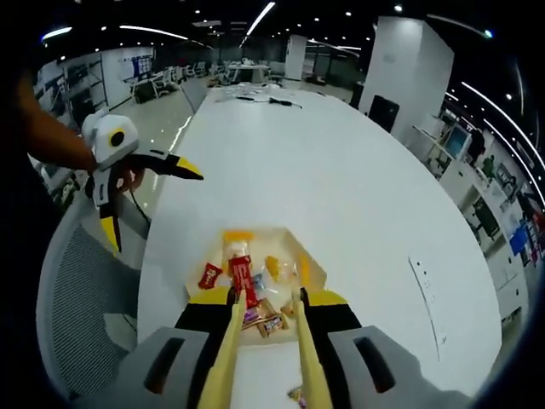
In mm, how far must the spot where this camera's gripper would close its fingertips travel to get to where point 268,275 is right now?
153

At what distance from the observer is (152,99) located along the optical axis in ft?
12.654

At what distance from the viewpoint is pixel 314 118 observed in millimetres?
837

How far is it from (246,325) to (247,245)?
0.433ft

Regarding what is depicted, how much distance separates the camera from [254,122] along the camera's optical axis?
71.2 centimetres

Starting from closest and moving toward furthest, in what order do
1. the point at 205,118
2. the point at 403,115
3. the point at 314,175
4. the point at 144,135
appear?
the point at 314,175, the point at 205,118, the point at 403,115, the point at 144,135

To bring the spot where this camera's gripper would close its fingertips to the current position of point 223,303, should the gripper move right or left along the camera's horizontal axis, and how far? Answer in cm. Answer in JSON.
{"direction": "left", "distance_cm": 3.5}

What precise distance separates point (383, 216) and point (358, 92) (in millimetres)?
3421

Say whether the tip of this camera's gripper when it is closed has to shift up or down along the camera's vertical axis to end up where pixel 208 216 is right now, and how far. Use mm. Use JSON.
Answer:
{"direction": "up", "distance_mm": 41}

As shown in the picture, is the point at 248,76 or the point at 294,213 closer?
the point at 294,213

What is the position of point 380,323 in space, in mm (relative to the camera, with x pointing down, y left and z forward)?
(208, -202, 232)

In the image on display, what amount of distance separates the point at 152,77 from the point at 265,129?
18.329 feet

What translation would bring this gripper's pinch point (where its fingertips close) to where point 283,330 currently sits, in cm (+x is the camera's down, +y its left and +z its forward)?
(12.2, -0.9, 9.3)

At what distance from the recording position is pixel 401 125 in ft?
6.199

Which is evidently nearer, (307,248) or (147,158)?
(147,158)

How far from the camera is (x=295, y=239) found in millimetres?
307

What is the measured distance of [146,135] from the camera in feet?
7.822

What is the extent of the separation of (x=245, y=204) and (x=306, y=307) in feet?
1.065

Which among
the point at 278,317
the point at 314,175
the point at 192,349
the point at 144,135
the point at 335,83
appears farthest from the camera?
the point at 335,83

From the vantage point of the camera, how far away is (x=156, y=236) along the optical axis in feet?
1.028

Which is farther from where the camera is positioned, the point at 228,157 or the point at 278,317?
the point at 228,157

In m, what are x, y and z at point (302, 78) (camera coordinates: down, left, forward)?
(-4.529, -1.156, 4.982)

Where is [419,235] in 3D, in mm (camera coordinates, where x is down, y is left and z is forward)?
(75, -427, 377)

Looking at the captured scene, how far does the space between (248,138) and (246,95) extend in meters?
0.660

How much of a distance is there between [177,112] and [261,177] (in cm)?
386.0

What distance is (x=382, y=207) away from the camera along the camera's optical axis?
1.424 ft

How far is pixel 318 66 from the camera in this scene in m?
4.466
